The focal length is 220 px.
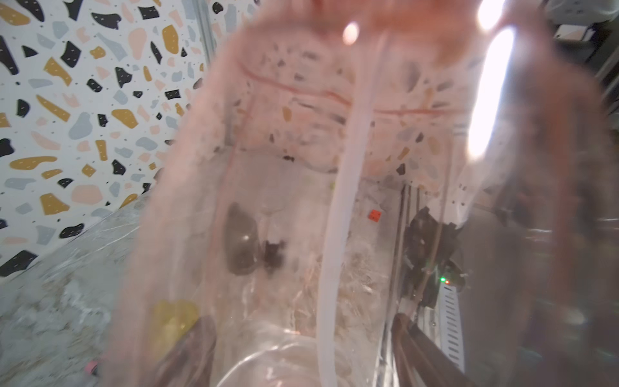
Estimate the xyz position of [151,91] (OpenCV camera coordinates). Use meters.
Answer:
(-0.448, -0.301, 0.627)

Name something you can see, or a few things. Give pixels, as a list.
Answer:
- bottle (274, 167)

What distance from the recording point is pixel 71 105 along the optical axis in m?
0.473

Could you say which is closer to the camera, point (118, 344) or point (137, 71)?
point (118, 344)

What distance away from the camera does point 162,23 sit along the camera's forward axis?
61.2 cm

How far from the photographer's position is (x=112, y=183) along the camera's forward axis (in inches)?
23.14

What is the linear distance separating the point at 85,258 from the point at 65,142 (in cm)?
24.6

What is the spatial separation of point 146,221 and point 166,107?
1.328 ft

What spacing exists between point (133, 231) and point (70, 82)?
327mm

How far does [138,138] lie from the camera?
24.51 inches

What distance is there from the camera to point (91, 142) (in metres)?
0.523

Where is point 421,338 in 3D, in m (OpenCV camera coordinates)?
(0.041, 0.046, 0.077)

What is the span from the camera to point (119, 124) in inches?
22.48

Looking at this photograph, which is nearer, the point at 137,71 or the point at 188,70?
the point at 137,71

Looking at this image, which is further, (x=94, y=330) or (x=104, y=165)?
(x=104, y=165)

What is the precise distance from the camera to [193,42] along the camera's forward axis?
71.2 centimetres

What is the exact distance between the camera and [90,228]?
533mm

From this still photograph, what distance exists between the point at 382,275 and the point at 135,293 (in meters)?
0.475
